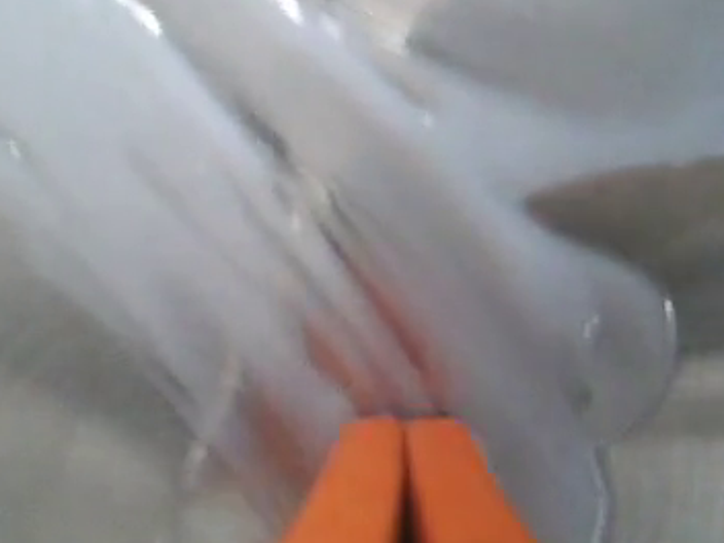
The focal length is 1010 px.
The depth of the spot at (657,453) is 11.3 cm.
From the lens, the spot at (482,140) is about 10.2 cm away.
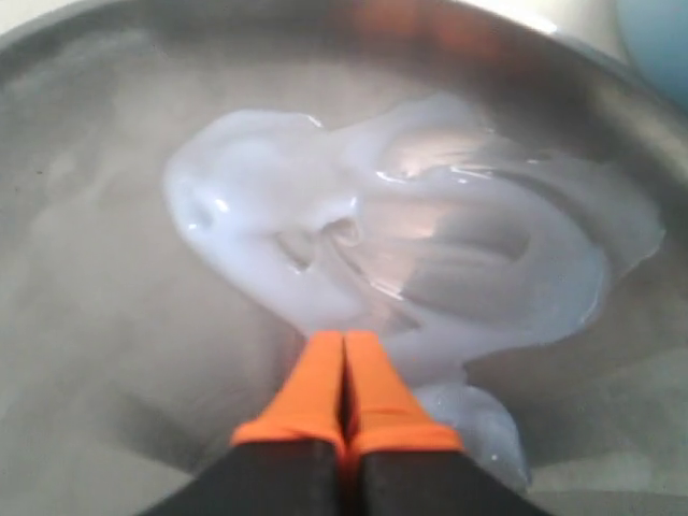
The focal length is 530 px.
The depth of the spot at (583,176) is 12.8 cm.
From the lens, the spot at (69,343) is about 12.4 cm away.
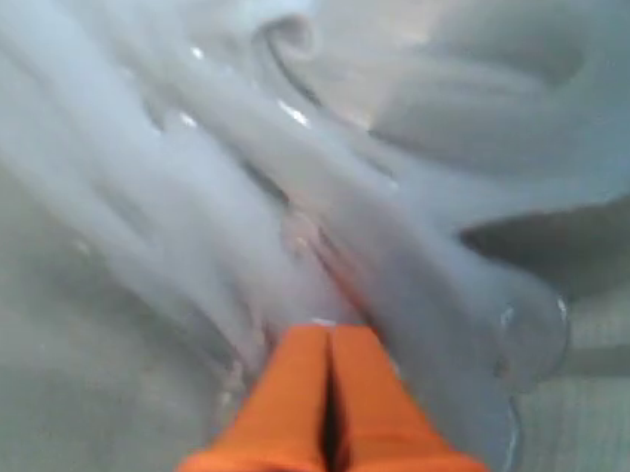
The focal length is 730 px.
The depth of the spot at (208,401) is 11.7 cm.
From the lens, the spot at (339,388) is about 9.9 cm away.
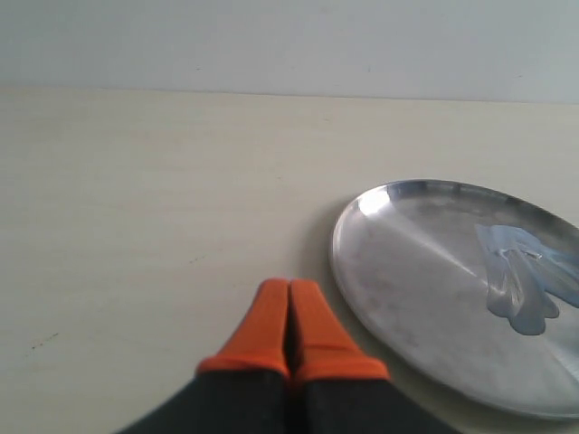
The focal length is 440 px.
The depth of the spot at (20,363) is 27.6 cm.
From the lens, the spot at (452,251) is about 39.9 cm away.
